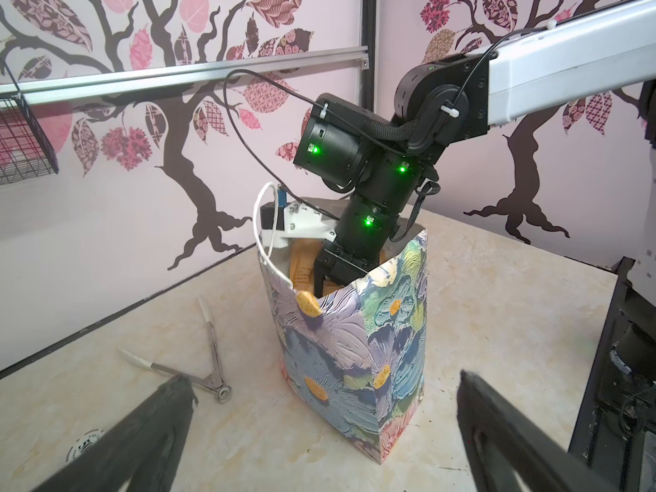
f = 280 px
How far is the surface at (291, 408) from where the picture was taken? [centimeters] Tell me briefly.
Looking through the camera, the surface at (291, 408) is about 42.2 centimeters away.
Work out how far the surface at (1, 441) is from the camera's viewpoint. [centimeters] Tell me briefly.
The surface at (1, 441) sits 40.9 centimeters from the camera.
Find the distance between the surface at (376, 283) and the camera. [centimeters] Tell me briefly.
Seen from the camera, the surface at (376, 283) lies at a depth of 24.8 centimeters.
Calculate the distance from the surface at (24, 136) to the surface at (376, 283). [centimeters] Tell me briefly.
The distance of the surface at (24, 136) from the surface at (376, 283) is about 61.2 centimeters.
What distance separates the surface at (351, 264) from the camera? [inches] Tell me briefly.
Relative to the camera, the surface at (351, 264) sits at a depth of 11.2 inches.
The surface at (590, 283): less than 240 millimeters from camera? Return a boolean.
False
